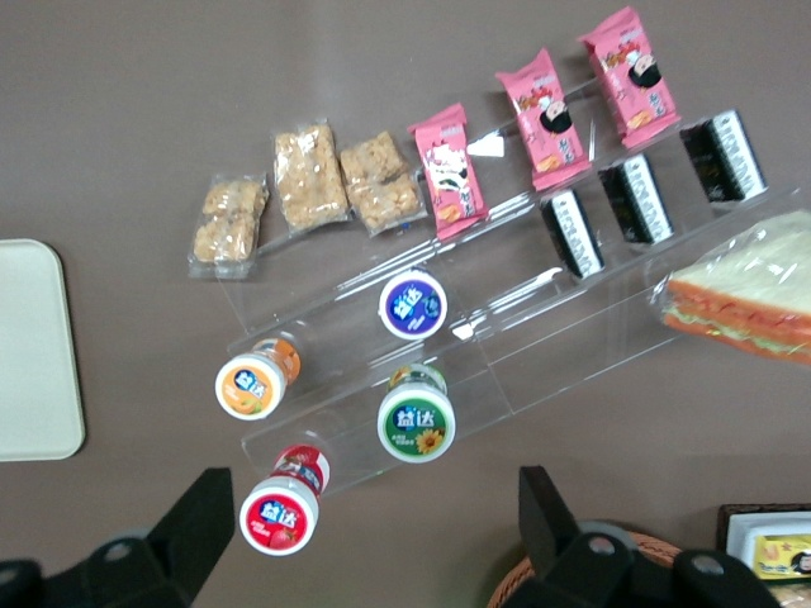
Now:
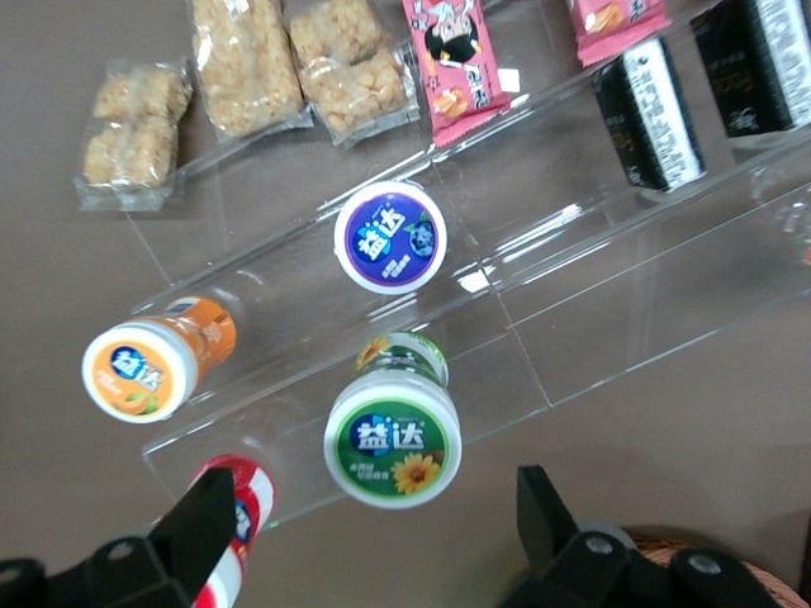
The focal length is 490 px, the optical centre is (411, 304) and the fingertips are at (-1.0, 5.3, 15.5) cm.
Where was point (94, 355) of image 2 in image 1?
[224, 375]
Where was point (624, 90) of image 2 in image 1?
[553, 218]
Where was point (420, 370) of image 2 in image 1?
[430, 384]
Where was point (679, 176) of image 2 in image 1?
[588, 269]
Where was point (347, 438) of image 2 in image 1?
[391, 420]
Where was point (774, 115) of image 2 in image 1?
[643, 235]
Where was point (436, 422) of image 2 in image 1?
[441, 411]
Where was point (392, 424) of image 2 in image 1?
[416, 411]
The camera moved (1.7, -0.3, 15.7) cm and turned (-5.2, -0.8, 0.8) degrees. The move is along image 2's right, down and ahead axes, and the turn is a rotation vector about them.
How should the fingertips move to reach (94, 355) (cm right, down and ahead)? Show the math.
Match in image 1: (224, 375)
Lens distortion: small
Corrected for the turn = (224, 375) rotated by (5.2, 0.8, -0.8) degrees = (234, 332)
Parallax in x = 234 - 94 = 140 px
Pixels from centre = 234 - 411 = -177 px
Depth = (focal length * move right - pixels from centre * move ahead) / parallax = (490 * 1.7 - (-177) * 15.7) / 140 = (833 - (-2778.9)) / 140 = 3611.9 / 140 = 25.8 cm
Right of the camera: about -16.9 cm
Down from the camera: about 2.7 cm
Offset = (right, down, depth) - fingertips = (-16.9, 2.7, 25.8) - (-1.0, 5.3, 15.5) = (-15.9, -2.6, 10.3) cm
Would the fingertips close on that exact spot? no
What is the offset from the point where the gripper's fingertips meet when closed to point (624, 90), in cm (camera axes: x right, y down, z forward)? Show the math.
Match in image 1: (553, 218)
Lens distortion: small
Corrected for the turn = (553, 218) rotated by (5.2, 0.8, -0.8) degrees = (562, 169)
Parallax in y = 169 - 90 = 79 px
Pixels from centre = 169 - 304 = -135 px
Depth = (focal length * move down - pixels from centre * move ahead) / parallax = (490 * (-0.3) - (-135) * 15.7) / 79 = (-147 - (-2119.5)) / 79 = 1972.5 / 79 = 25.0 cm
Right of the camera = (x - centre x) * depth / focal length = (624 - 411) * 25.0 / 490 = 10.9 cm
Down from the camera = (y - centre y) * depth / focal length = (90 - 304) * 25.0 / 490 = -10.9 cm
Offset = (right, down, depth) - fingertips = (10.9, -10.9, 25.0) - (-1.0, 5.3, 15.5) = (11.9, -16.2, 9.5) cm
Would the fingertips close on that exact spot? no
